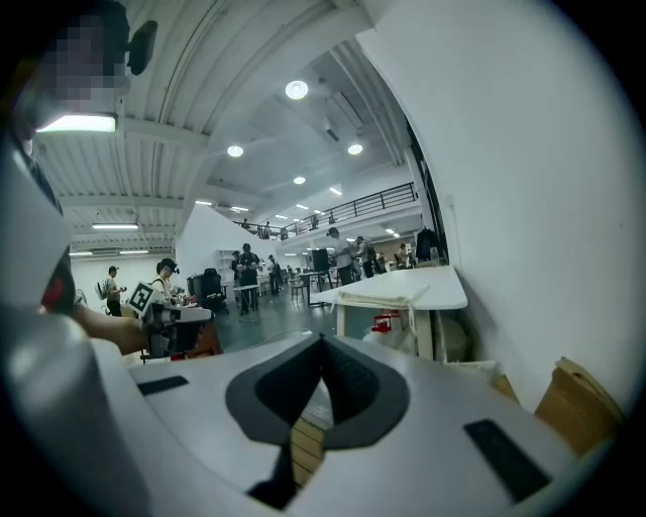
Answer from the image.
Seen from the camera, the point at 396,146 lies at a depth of 510 cm.
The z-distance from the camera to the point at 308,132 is 488 cm.
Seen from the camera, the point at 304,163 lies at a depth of 640 cm.
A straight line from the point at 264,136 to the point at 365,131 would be 393 cm long.
